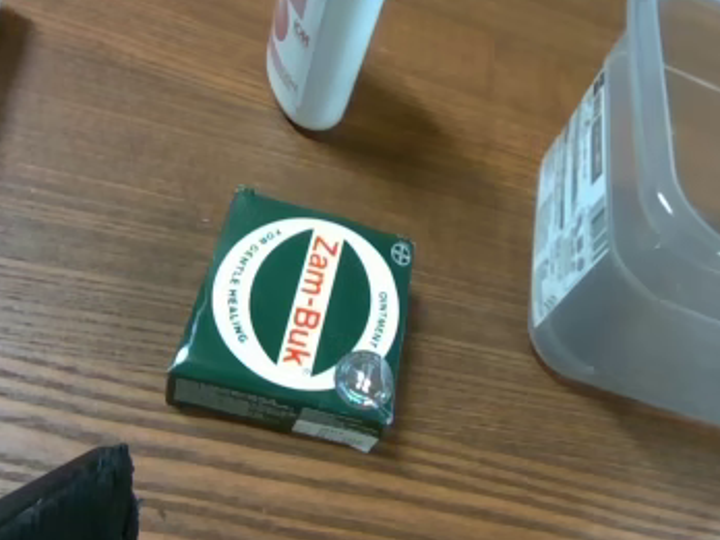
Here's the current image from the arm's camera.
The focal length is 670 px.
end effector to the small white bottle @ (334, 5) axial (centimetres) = 16
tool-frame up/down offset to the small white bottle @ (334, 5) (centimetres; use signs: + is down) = -5
